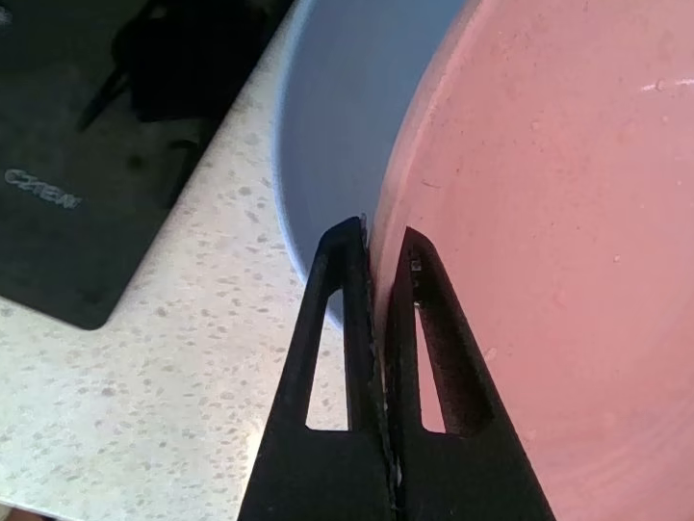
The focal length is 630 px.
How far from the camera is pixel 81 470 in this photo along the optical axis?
253 mm

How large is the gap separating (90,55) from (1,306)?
9.5 cm

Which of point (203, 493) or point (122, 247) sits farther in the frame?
point (203, 493)

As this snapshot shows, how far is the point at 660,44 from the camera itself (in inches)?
6.67

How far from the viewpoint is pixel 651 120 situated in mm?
179

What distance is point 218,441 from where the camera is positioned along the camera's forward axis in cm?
26.2

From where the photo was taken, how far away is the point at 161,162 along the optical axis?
0.653 ft

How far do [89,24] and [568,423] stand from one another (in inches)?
7.45

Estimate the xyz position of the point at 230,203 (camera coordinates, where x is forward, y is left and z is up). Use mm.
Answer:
(214, 41, 20)

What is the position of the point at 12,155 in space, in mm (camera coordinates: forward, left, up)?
(185, 103, 32)

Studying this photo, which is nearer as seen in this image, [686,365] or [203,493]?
[686,365]

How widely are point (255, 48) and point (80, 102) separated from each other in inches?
2.19

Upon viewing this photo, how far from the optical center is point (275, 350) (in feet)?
0.81

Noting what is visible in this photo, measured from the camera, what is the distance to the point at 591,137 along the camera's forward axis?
17.2 cm

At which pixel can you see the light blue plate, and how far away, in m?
(345, 89), 0.196 m

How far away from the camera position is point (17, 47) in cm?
17.3

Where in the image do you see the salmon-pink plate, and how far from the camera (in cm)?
[652, 252], 19.9 cm

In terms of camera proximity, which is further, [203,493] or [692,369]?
[203,493]

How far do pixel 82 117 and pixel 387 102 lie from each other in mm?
96
